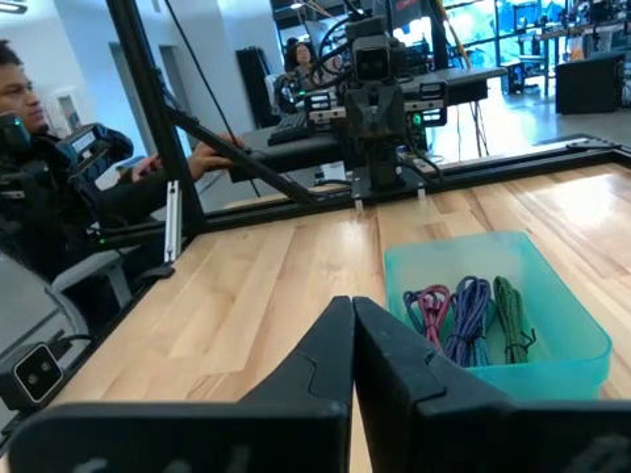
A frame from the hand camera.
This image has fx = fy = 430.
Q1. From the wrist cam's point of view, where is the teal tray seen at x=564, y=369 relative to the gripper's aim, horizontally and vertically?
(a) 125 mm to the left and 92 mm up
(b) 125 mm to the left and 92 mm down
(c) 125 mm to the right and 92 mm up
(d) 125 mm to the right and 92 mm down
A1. d

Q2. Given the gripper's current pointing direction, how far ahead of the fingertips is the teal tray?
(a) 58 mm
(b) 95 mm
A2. b

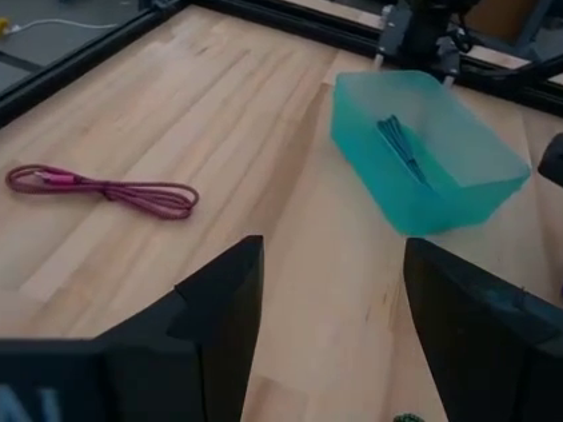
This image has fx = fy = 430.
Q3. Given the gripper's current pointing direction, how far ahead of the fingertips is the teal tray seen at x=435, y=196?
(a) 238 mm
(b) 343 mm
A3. a

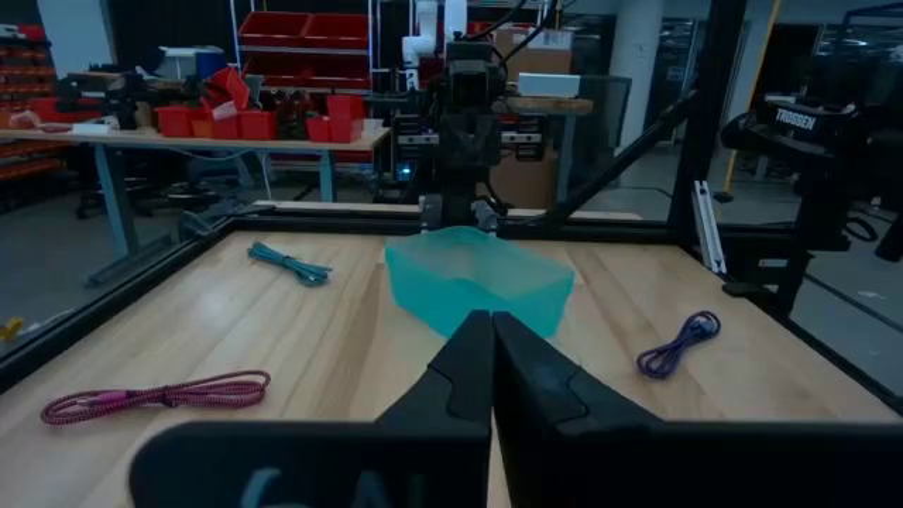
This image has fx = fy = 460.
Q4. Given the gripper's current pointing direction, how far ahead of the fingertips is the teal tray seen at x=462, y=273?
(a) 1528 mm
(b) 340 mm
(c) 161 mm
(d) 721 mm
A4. b

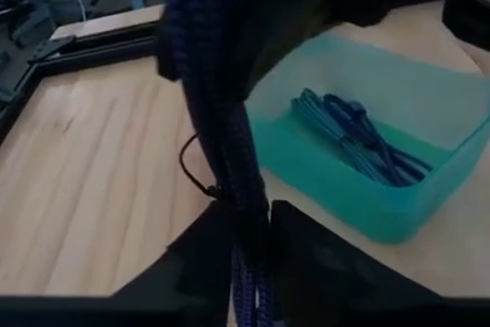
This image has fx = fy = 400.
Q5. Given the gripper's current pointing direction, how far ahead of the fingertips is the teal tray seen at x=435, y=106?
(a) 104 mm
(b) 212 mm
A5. b

